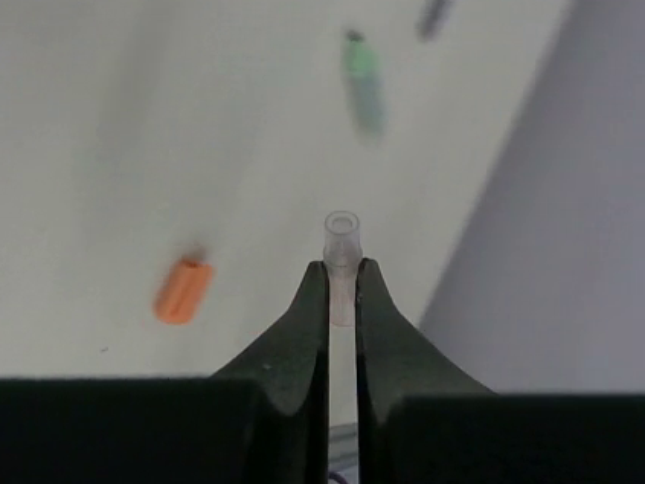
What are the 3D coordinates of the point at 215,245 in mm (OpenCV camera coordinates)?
(-69, 1, 396)

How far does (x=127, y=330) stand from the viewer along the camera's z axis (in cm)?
37.5

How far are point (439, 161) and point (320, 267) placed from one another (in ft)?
1.464

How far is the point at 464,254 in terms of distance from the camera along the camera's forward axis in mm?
761

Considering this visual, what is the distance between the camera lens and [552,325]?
690 mm

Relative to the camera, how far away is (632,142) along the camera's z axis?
66.5cm

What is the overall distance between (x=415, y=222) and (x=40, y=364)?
353 mm

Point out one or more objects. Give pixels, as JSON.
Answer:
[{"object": "short clear cap tube", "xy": [342, 240]}]

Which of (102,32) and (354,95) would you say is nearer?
(102,32)

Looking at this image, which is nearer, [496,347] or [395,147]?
[395,147]

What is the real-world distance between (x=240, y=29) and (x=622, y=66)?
540 millimetres

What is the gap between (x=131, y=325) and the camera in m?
0.375

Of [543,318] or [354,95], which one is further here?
[543,318]

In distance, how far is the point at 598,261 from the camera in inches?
26.38

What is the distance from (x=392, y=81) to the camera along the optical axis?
45.6 centimetres

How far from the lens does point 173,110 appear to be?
327 millimetres

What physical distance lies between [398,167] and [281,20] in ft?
0.648

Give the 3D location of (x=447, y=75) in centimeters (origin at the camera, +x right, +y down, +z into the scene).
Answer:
(10.9, -14.5, 50.9)
